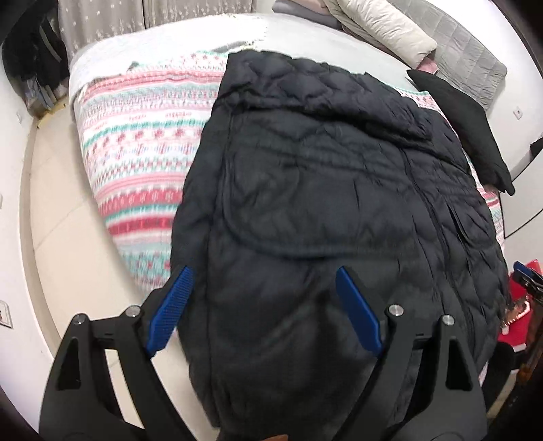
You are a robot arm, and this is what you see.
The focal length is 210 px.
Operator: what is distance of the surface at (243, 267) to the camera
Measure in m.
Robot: 0.145 m
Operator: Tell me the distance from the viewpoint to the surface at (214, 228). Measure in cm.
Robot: 15.5 cm
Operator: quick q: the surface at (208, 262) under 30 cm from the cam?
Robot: yes
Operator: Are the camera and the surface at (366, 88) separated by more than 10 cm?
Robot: yes
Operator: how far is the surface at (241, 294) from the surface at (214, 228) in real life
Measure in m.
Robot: 0.053 m
